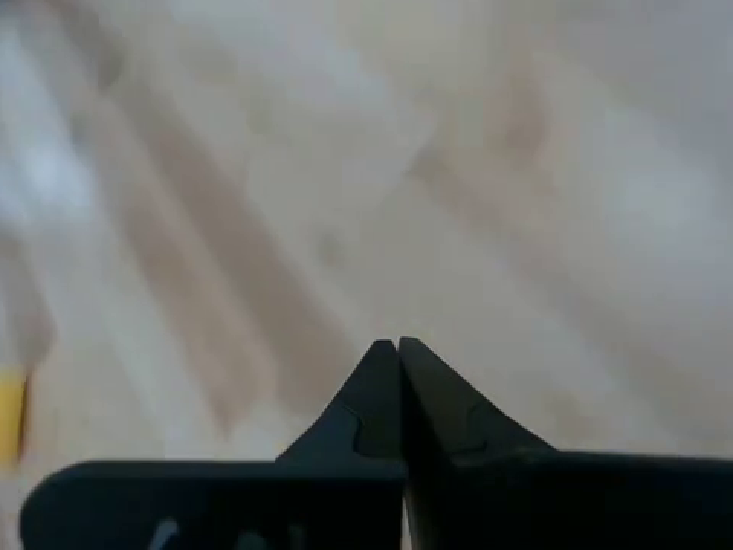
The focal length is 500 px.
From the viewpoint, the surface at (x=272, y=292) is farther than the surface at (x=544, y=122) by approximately 5.1 centimetres.
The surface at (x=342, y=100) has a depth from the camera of 24.8 centimetres.
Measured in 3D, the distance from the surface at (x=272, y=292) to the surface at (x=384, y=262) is 6.3 centimetres.
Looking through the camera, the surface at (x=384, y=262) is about 22.0 centimetres away.
